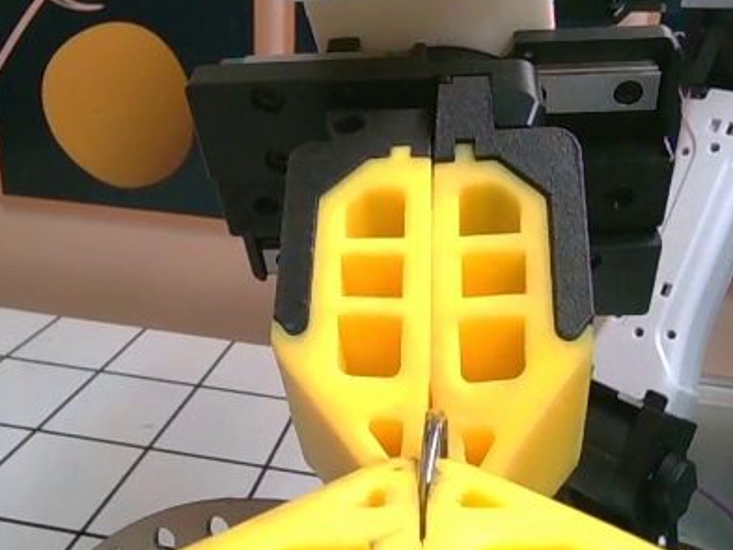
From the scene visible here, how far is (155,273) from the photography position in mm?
863

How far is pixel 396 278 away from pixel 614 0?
0.16 m

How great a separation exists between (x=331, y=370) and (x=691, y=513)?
21.34 inches

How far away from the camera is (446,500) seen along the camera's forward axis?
80mm

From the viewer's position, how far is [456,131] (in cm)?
13.3

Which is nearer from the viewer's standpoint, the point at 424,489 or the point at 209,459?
the point at 424,489

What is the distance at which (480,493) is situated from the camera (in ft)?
0.27

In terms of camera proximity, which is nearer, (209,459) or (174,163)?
(209,459)

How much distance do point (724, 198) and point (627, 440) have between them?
5.99 inches

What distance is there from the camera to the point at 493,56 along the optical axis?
156 mm

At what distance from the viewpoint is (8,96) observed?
822mm

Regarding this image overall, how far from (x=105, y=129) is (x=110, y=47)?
0.295 ft

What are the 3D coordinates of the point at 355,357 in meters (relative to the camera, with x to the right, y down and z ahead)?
(-0.002, 0.013, 0.121)

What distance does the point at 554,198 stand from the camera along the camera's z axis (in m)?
0.12

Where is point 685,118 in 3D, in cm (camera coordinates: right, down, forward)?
(19.5, -9.6, 43.6)

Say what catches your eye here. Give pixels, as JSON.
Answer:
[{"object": "keyring", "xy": [431, 453]}]

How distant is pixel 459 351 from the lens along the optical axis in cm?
11.5

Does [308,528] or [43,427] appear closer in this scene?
[308,528]
